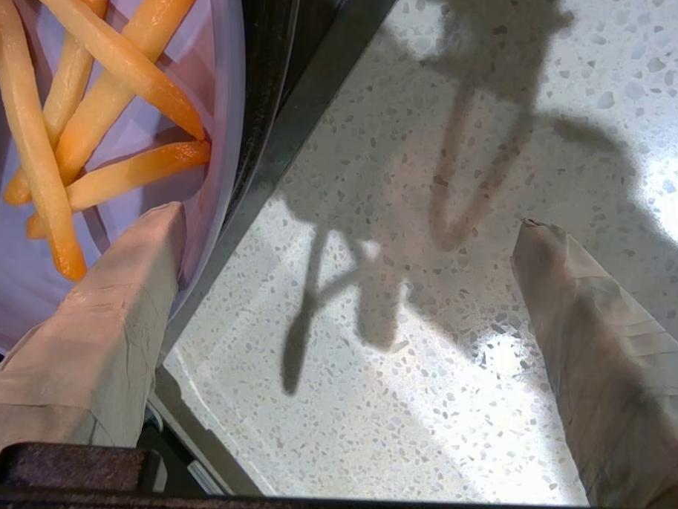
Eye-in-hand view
The distance between the camera and pixel (486, 226) comes out to 18 centimeters.
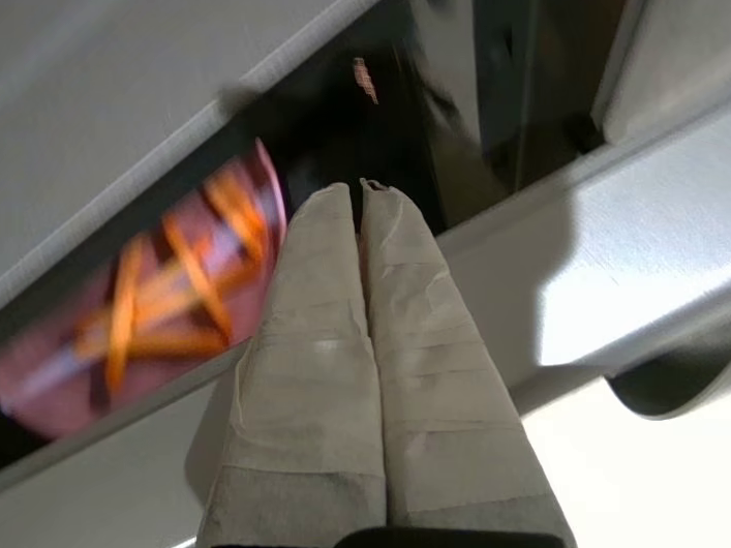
The distance between the camera and pixel (603, 425) comes out to 36 centimeters.
